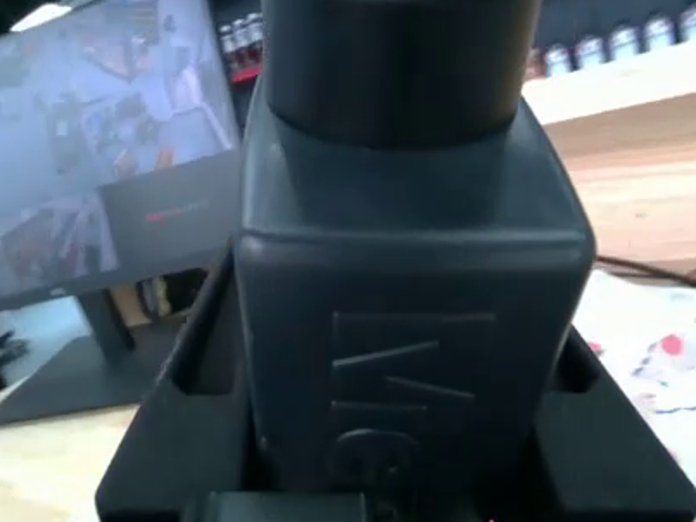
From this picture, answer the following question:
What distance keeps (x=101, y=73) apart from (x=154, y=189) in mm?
129

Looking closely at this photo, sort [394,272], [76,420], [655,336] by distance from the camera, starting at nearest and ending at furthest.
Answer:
[394,272] < [655,336] < [76,420]

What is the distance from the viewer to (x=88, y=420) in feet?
1.795

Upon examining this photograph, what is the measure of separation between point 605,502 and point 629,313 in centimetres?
27.3

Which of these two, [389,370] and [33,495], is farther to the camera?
[33,495]

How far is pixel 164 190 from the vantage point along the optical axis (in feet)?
1.821

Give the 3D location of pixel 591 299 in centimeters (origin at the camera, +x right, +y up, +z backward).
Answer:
(13.7, -2.2, -32.9)

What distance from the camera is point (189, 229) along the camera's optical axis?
0.554 m

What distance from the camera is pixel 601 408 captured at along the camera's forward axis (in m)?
0.080

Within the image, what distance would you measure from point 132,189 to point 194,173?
0.072 m

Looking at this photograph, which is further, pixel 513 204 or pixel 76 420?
pixel 76 420

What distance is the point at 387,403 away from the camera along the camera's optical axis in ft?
0.221

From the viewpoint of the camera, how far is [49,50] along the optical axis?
0.559m

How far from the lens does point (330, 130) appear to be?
6.4cm

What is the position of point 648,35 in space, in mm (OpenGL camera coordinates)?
(811, 611, -1559)

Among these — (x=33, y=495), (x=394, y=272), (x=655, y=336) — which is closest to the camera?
(x=394, y=272)

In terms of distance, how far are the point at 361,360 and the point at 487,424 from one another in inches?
0.76

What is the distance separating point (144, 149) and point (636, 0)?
1.580m

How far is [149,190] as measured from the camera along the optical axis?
22.01 inches

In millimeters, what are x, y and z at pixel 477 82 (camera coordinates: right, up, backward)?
(14, 19, -61)

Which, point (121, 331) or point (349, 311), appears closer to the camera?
point (349, 311)

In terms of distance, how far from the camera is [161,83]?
1.781 feet
